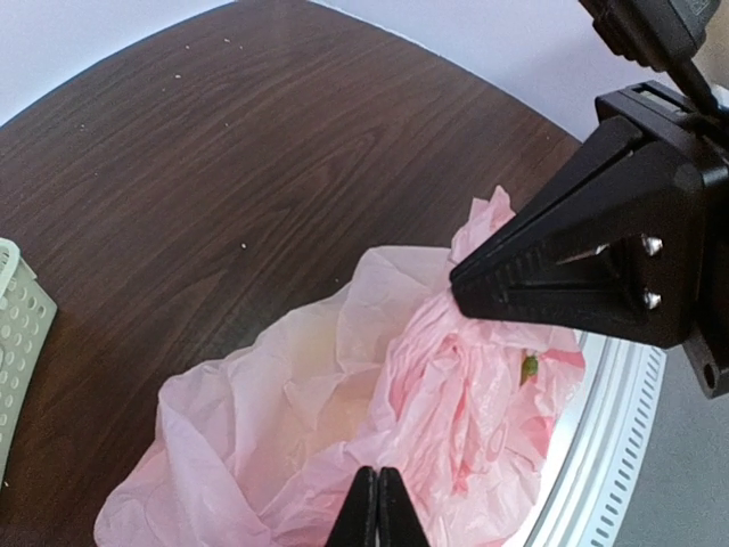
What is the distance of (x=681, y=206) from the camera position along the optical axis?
2.74 inches

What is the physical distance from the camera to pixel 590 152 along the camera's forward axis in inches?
3.91

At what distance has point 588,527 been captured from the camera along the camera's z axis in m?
0.235

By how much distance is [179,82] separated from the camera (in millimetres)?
390

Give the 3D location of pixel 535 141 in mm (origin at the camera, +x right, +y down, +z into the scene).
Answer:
(217, -192, 459)

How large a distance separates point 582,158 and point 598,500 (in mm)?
289

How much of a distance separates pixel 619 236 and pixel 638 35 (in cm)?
5.0

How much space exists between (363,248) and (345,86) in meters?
0.246

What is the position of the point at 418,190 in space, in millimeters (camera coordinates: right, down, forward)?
(43, -92, 367)

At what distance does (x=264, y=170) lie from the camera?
343mm

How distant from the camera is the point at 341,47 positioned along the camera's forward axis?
1.587 feet

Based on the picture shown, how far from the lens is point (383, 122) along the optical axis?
0.409 meters

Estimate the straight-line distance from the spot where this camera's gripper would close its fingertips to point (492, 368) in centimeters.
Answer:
5.6

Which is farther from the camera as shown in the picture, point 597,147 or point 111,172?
point 111,172

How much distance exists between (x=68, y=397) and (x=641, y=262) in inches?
13.30

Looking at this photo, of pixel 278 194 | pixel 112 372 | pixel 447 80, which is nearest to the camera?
pixel 112 372

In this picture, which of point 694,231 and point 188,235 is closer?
point 694,231

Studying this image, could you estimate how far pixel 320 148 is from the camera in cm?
37.0

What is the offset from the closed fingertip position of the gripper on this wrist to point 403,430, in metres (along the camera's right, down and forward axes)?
(0.007, -0.012, 0.011)

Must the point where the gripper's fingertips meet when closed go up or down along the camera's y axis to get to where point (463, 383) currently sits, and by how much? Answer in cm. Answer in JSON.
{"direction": "up", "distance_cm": 2.1}

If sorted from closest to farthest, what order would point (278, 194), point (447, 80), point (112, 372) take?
point (112, 372) → point (278, 194) → point (447, 80)

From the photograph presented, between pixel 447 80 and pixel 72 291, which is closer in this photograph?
pixel 72 291

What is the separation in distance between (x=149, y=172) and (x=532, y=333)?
35.6 centimetres

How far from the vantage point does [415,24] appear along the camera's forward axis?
52.8cm

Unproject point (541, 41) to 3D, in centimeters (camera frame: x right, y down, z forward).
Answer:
(25.0, -36.3, 45.6)

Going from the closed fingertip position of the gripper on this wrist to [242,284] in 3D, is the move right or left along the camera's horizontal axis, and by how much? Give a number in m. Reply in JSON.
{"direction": "left", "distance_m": 0.103}

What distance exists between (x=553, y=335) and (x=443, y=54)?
1.845 ft
